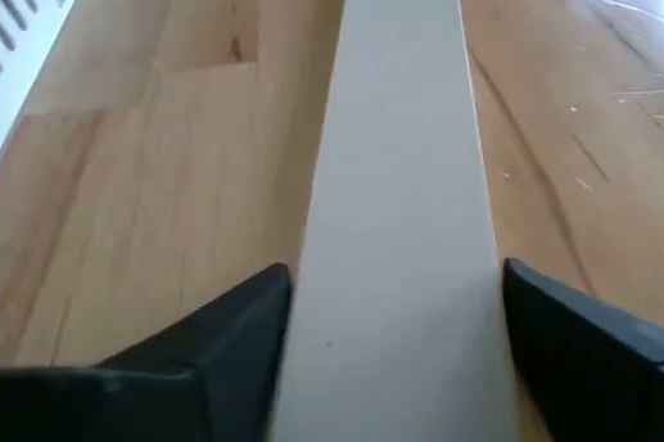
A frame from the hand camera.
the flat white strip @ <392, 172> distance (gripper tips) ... 1.2 in
